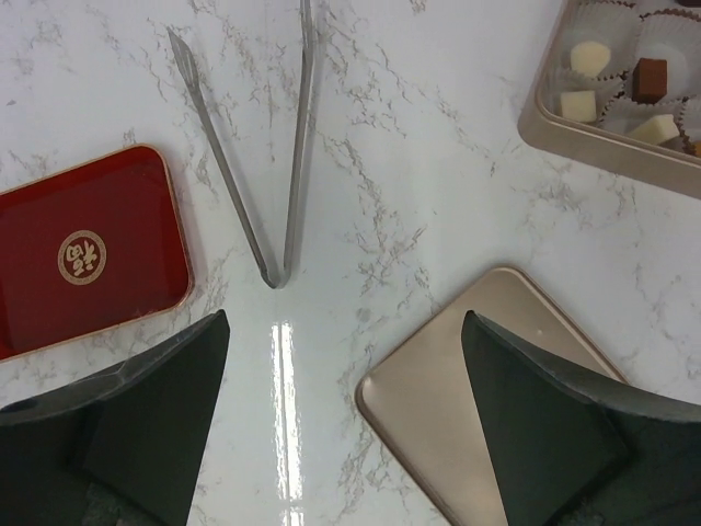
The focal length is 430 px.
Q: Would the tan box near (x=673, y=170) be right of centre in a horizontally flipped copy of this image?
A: no
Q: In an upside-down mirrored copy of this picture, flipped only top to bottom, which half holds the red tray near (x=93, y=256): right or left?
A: left
